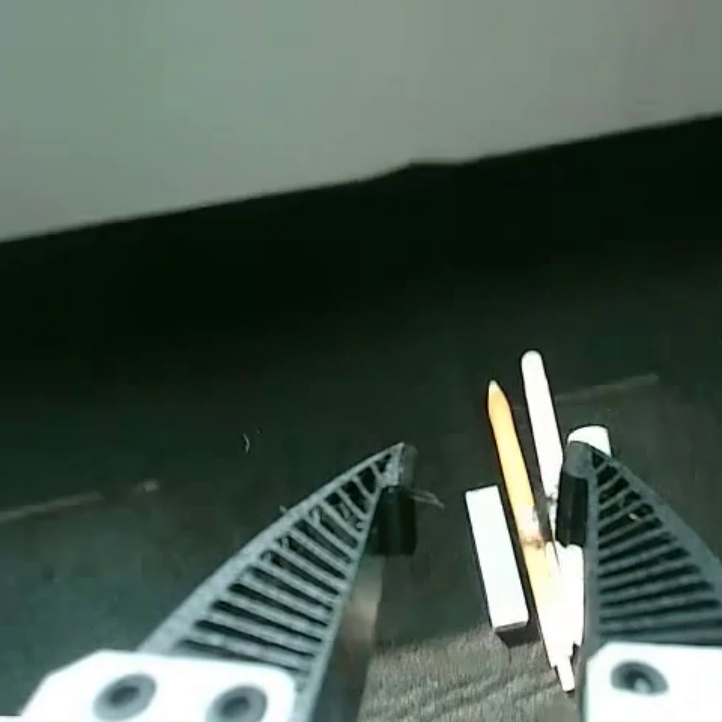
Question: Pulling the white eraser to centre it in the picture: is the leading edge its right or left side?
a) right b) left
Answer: b

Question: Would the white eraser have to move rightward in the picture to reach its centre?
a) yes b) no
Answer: b

